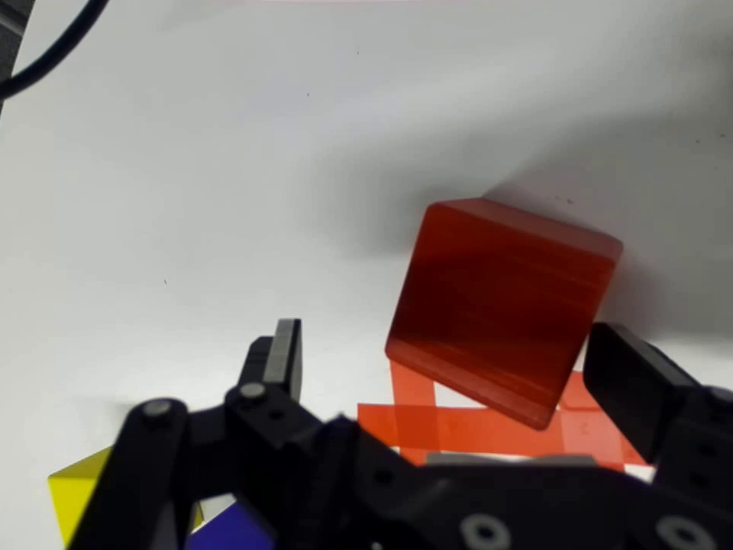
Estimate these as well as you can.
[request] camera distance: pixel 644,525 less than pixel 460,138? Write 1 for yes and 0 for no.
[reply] 1
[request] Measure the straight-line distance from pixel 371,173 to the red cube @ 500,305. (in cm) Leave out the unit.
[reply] 8.4
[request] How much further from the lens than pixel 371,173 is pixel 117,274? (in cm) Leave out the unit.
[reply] 8.1
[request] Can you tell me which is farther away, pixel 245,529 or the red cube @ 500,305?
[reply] pixel 245,529
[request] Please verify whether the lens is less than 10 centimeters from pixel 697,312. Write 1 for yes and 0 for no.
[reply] 0
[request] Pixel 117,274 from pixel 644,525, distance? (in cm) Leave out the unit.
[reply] 28.2
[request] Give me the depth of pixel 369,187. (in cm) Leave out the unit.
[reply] 20.9
